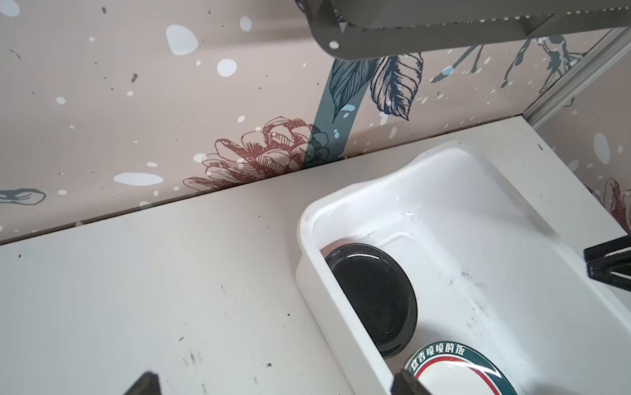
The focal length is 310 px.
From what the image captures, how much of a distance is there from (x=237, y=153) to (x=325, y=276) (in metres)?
0.25

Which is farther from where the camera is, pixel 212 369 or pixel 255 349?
pixel 255 349

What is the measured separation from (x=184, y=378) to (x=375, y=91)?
1.580 feet

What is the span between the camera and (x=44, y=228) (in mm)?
396

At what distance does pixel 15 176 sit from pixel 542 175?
0.94 m

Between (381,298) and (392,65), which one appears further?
(392,65)

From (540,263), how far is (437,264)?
0.14 m

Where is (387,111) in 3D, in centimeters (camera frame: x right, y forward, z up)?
(12.6, 59.2, 14.5)

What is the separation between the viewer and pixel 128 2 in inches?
10.02

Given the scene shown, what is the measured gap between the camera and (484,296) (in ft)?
1.71

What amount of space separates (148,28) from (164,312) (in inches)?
12.31

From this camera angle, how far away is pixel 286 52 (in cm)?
38.5

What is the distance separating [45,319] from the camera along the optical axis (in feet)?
1.11

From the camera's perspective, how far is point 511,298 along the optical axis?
488 millimetres

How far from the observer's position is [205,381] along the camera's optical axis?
1.184 ft

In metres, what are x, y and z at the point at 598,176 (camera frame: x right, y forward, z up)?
(0.637, 0.806, 0.043)

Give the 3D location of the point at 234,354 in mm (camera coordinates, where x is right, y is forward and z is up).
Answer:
(-106, 386, -190)

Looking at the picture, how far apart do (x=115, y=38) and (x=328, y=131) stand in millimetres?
350

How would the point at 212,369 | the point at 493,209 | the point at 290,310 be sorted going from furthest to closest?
1. the point at 493,209
2. the point at 290,310
3. the point at 212,369

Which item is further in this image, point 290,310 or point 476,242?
point 476,242

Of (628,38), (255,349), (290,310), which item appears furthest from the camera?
(628,38)

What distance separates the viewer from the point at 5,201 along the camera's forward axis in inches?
13.11

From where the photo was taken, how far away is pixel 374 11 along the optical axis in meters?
0.17
